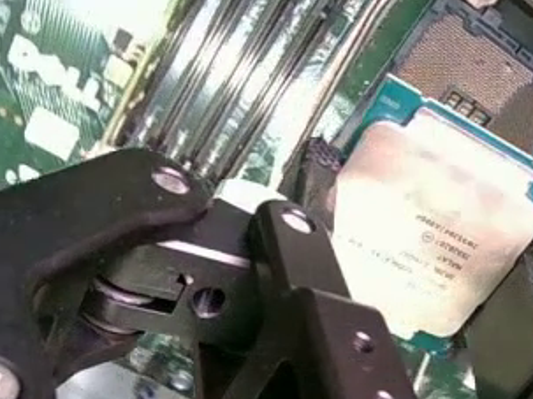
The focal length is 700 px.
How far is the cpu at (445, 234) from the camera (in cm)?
15.2
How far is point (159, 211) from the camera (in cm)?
9.8
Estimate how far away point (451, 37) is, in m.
0.182
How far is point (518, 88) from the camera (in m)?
0.190
